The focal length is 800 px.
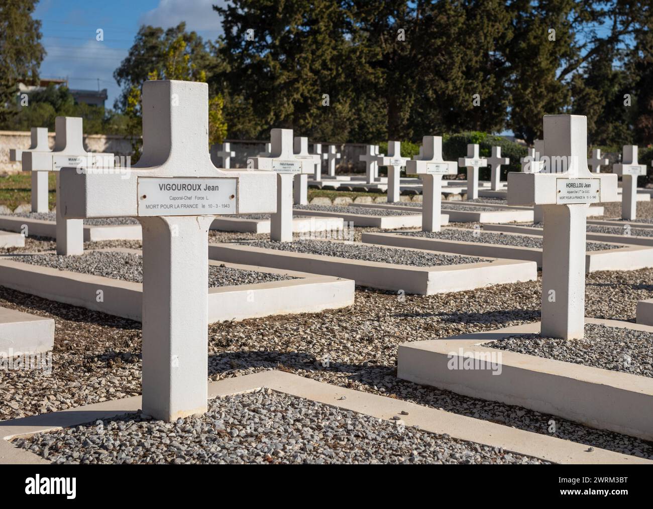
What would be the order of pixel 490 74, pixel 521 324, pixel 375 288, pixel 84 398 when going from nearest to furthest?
pixel 84 398, pixel 521 324, pixel 375 288, pixel 490 74

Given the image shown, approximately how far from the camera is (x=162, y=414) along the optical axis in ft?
15.0

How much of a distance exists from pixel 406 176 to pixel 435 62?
217 inches

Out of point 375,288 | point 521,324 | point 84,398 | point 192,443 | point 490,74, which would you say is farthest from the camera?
point 490,74

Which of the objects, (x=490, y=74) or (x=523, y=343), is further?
(x=490, y=74)

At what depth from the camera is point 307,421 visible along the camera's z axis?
181 inches

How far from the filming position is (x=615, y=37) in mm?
44688

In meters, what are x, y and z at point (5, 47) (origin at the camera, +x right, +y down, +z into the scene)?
(-16.70, -10.76, 41.44)

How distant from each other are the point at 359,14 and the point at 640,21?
1685cm

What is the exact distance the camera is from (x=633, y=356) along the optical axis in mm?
6059

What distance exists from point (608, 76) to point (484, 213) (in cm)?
3466

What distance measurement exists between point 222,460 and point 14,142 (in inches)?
1318

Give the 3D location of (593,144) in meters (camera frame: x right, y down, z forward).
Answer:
(18.04, -7.44, 53.69)

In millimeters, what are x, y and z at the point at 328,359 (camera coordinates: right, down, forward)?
(19, 888, 6715)

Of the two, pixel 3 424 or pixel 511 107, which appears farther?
pixel 511 107

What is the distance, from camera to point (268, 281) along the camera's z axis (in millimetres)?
8992

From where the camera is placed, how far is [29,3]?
42562 mm

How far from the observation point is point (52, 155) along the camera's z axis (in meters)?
11.8

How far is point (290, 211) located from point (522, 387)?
25.1 feet

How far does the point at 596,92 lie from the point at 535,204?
41.9m

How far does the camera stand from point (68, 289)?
8.94m

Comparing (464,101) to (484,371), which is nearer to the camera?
(484,371)

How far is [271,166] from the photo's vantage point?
13.0 m
